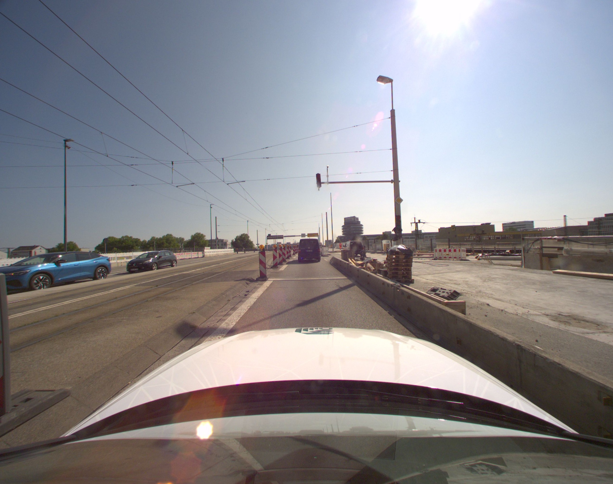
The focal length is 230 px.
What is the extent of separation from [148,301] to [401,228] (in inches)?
511

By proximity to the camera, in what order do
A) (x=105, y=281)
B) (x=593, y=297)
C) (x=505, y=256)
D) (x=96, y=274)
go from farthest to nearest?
(x=505, y=256) > (x=96, y=274) > (x=105, y=281) > (x=593, y=297)

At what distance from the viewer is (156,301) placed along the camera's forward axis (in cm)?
597

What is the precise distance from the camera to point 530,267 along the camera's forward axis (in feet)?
38.4

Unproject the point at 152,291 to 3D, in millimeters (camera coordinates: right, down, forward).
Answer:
(-5154, 1638, 7453)

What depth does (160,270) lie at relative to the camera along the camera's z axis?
1565 centimetres

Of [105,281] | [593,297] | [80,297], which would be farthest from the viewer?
[105,281]

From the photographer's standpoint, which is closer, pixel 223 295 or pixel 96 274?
pixel 223 295

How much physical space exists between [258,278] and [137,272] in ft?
41.7

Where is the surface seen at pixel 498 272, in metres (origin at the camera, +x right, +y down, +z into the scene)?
(8.13, 1.36, 9.95)

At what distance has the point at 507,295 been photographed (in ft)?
21.0

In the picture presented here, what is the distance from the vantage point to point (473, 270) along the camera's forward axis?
35.9 feet

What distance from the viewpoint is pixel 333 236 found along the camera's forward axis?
47902mm

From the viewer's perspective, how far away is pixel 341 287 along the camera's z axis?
8.00 m

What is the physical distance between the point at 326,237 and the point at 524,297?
5298cm

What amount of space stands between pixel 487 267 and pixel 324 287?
359 inches

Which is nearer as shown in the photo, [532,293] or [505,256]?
[532,293]

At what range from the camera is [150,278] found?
423 inches

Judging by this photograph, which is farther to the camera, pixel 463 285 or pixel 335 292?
pixel 463 285

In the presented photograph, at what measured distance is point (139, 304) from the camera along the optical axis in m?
5.75

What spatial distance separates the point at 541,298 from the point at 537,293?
0.63 meters

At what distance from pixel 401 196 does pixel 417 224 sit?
3370cm

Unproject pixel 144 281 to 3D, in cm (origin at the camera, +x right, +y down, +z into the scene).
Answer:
(-730, 176, 1004)
